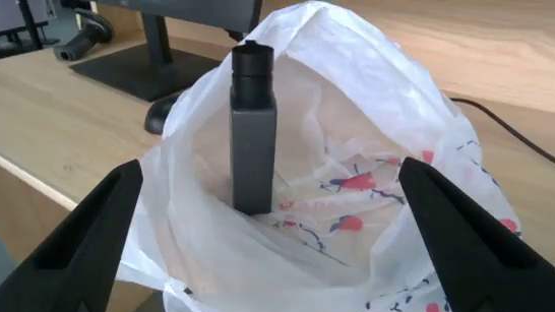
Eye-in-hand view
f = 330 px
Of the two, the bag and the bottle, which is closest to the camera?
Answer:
The bottle
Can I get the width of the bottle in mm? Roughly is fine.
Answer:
About 31 millimeters
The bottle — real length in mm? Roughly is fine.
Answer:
About 135 millimeters
